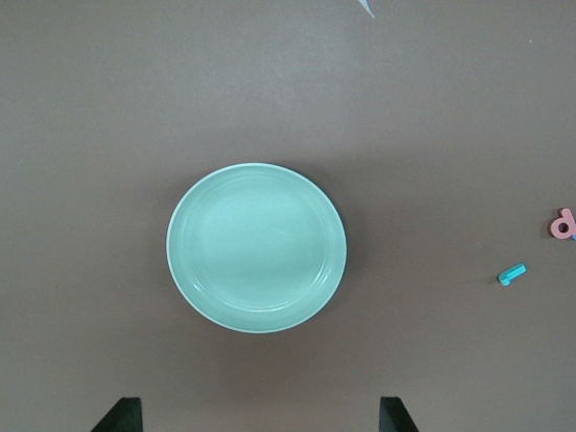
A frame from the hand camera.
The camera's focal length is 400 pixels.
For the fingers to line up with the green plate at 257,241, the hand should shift 24 millimeters left.
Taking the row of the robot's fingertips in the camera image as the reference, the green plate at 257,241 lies above it.
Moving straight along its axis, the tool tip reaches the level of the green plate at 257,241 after 300 millimeters.
